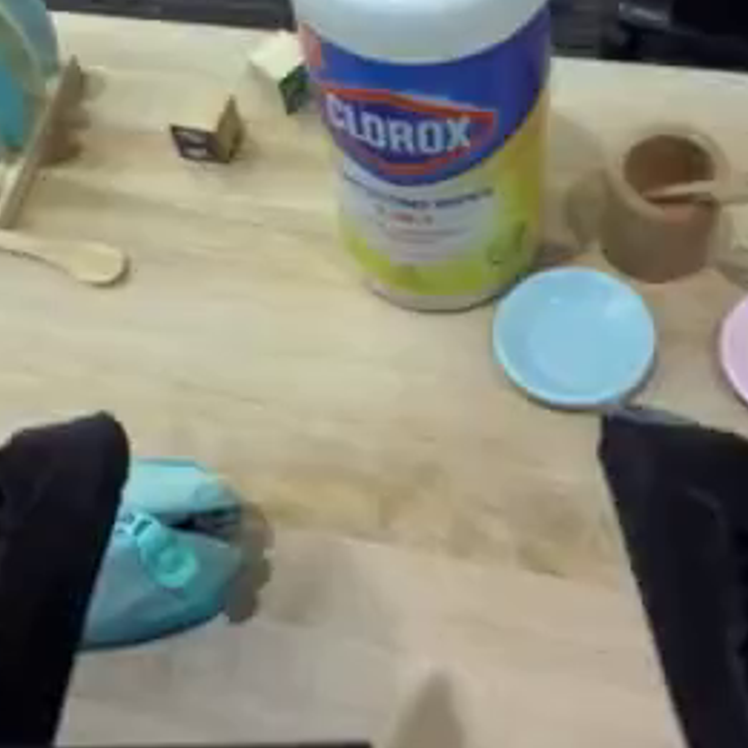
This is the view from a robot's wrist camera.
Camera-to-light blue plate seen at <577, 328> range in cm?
52.9 centimeters
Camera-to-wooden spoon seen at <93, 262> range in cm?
59.2 centimeters
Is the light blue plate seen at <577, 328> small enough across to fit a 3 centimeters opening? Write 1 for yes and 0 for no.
0
